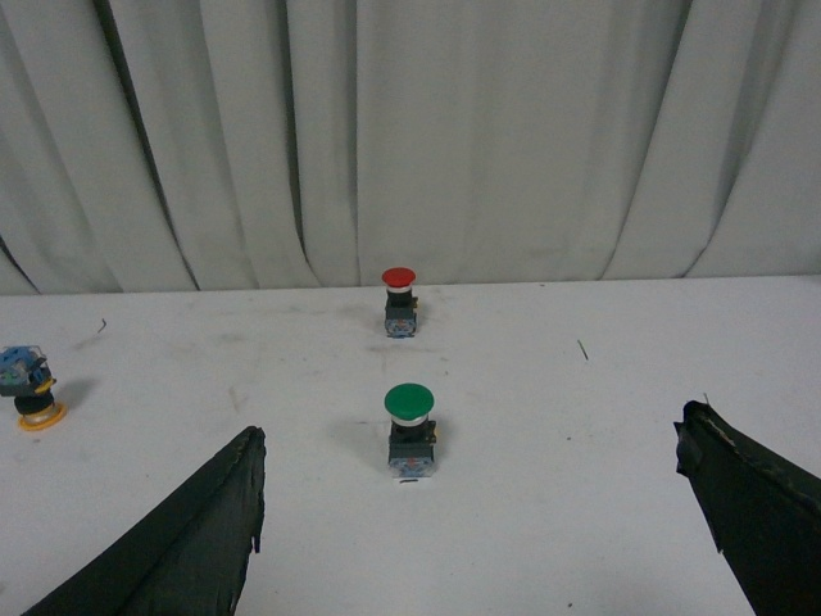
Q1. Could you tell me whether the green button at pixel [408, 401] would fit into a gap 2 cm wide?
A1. No.

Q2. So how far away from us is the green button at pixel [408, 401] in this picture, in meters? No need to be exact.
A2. Somewhere near 0.38 m.

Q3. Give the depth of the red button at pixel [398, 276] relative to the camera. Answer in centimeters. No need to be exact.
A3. It's 57 cm away.

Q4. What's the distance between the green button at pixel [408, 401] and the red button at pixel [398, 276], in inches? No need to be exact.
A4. That's roughly 9 in.

